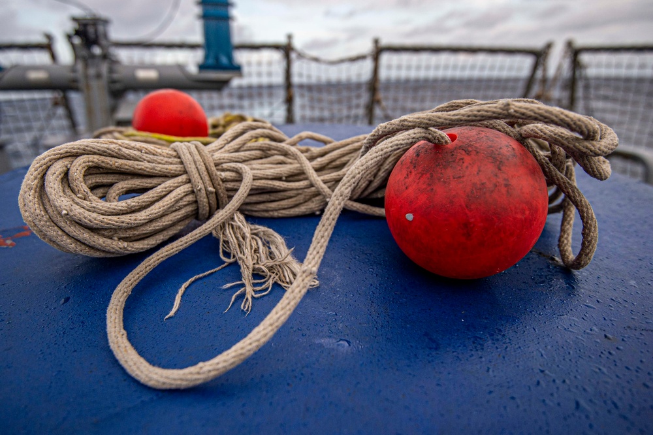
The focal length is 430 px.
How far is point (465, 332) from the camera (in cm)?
36.6
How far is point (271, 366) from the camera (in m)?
0.333
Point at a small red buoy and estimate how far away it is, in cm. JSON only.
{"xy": [467, 204], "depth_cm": 36.3}
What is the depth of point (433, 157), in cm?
39.2
